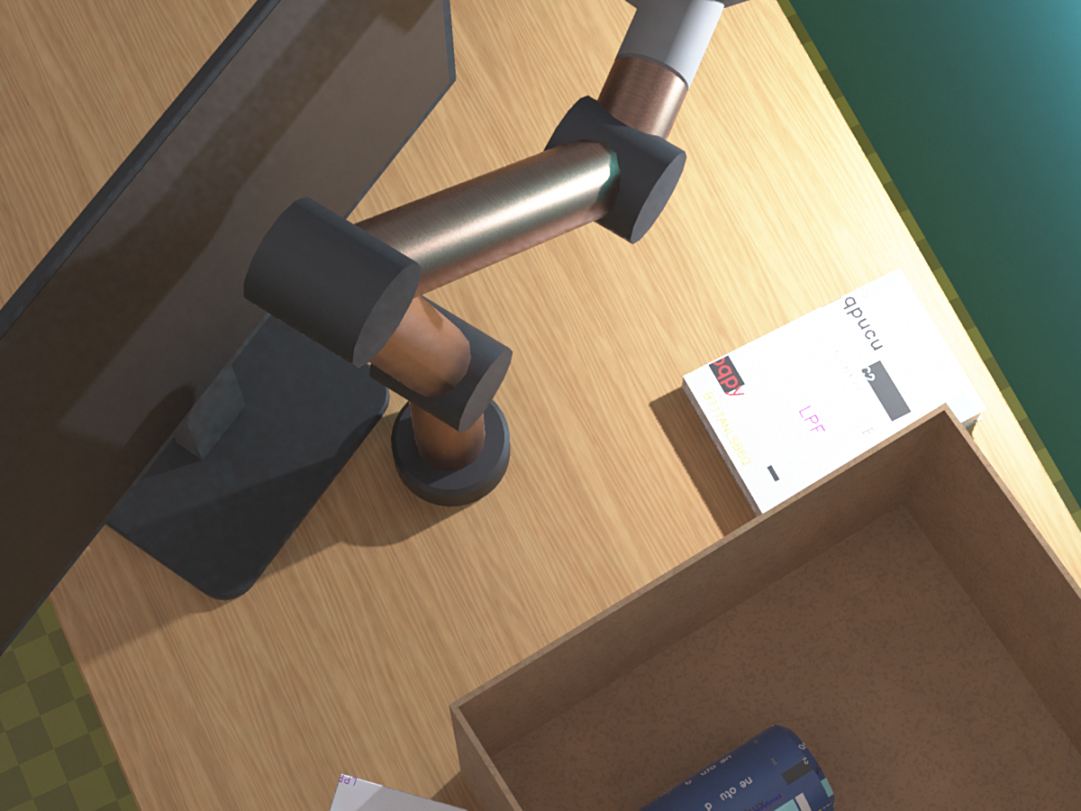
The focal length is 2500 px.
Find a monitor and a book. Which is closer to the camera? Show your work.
Monitor: pixel (180, 314), depth ≈ 167.5 cm
Book: pixel (827, 389), depth ≈ 193.1 cm
Compare the depths: 167.5 < 193.1
Closer: monitor
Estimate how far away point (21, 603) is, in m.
1.727
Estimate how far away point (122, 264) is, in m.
1.537
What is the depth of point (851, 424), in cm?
192.1
